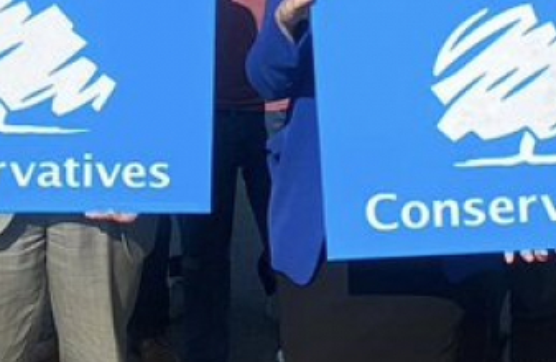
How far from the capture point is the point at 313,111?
330cm

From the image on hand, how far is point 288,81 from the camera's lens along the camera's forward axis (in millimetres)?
3277

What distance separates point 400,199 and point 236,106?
1.18 metres

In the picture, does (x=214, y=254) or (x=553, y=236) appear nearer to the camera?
(x=553, y=236)

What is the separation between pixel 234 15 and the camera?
4.20m

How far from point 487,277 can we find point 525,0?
2.42ft

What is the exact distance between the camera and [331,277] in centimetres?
334

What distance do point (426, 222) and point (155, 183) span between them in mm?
598

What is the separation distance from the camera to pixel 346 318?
334 cm

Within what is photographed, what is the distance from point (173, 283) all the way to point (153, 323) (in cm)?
63

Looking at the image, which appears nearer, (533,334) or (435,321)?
(435,321)

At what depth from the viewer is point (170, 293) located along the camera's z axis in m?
5.23

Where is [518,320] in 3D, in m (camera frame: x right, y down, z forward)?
(0.66, 0.38, 4.11)

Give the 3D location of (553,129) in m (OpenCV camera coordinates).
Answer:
(0.59, -0.11, 3.19)

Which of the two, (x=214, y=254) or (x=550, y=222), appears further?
(x=214, y=254)

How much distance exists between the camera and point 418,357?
3.42 meters

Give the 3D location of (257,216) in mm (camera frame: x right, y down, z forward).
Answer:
(-63, 107, 4501)

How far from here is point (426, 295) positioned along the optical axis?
3389 millimetres

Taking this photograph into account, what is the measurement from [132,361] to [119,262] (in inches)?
58.1

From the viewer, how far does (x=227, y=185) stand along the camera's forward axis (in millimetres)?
4395

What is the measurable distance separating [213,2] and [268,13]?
171 mm
